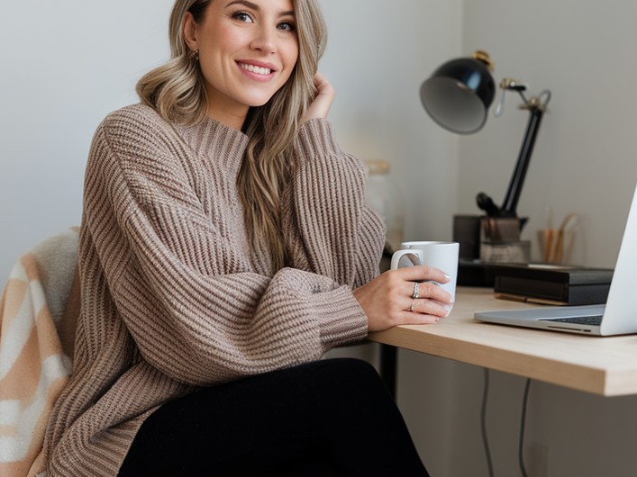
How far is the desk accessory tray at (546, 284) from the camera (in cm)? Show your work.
Edges: (494, 280), (609, 288)
Actual size ≈ 16.7 cm
Size in the image = √((609 − 494)² + (288 − 280)²) = 115 px
Focal length ≈ 910 px
Distance = focal length × actual size / size in the image = 910 × 16.7 / 115 = 132.1 cm
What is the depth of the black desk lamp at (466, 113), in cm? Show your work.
Edges: (485, 52), (485, 212)
Actual size ≈ 29.8 cm
Size in the image = 212 − 52 = 160 px
Distance = focal length × actual size / size in the image = 910 × 29.8 / 160 = 169.5 cm
